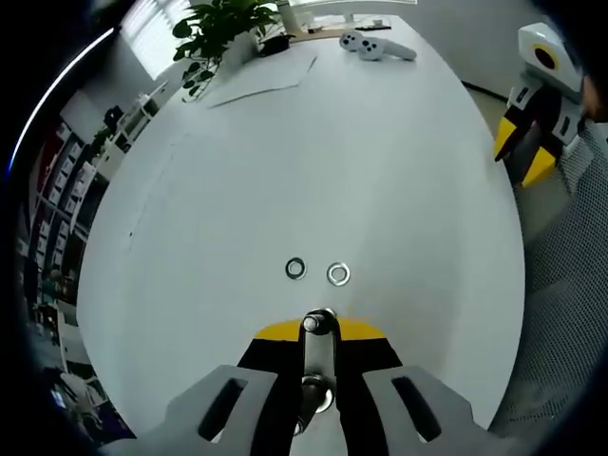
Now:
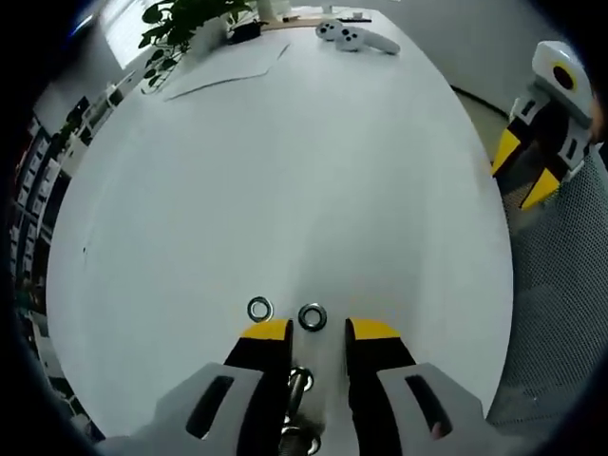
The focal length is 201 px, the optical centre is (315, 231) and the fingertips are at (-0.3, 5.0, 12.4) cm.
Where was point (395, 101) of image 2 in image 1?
[412, 103]
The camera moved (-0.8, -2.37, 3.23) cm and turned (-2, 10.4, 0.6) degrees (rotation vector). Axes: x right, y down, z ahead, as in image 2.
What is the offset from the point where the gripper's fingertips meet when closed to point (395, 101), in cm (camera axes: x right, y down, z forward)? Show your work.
In image 1: (412, 103)
Lens distortion: too large to triangulate
Depth ≈ 20.4 cm
Right of the camera ≈ 10.4 cm
Down from the camera ≈ -16.8 cm
From the fingertips = (right, down, depth) - fingertips = (10.4, -16.8, 20.4) - (-0.3, 5.0, 12.4) = (10.7, -21.8, 8.0) cm
Is that point where the fingertips would close? no
